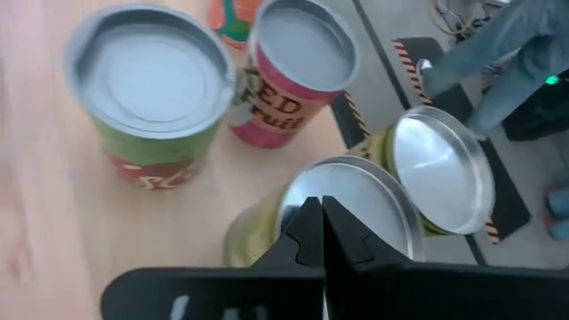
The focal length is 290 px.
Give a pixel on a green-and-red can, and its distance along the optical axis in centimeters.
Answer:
(147, 89), 12.0 centimeters

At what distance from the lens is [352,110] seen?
1.547m

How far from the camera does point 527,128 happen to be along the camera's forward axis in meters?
1.976

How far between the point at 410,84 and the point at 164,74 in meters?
1.945

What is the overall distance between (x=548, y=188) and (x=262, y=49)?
268.9 cm

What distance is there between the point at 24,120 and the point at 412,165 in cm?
36.3

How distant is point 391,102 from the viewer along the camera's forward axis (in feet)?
5.576

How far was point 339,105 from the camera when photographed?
1519mm

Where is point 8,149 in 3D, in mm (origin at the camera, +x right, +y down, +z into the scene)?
(-271, -11, 276)

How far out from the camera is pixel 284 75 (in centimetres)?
14.4

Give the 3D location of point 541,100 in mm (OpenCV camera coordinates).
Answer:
(1701, -406, 1910)

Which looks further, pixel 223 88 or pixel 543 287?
pixel 223 88

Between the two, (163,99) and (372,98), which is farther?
(372,98)

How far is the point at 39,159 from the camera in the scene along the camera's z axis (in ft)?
0.926

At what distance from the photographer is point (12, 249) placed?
25.3 centimetres

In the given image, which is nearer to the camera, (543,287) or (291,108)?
(543,287)

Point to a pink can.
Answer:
[293,62]

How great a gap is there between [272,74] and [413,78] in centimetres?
197.1

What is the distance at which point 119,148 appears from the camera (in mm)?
126
